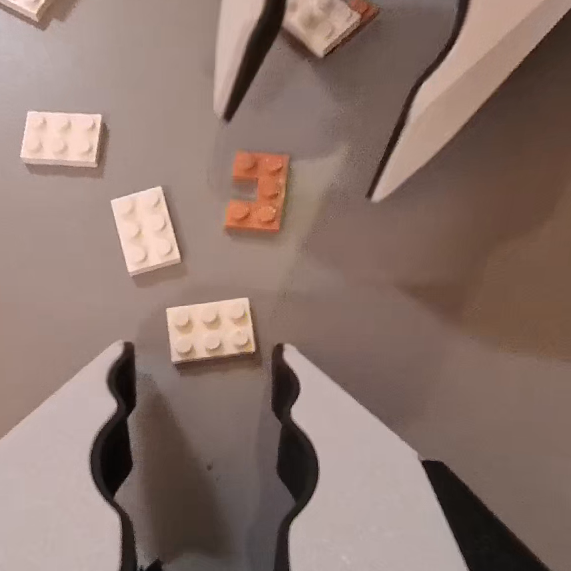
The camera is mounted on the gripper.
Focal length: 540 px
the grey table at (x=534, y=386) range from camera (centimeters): 16
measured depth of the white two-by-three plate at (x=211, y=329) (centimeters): 15
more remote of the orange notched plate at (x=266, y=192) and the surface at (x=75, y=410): orange notched plate at (x=266, y=192)
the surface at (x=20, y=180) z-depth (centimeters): 17
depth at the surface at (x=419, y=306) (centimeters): 16
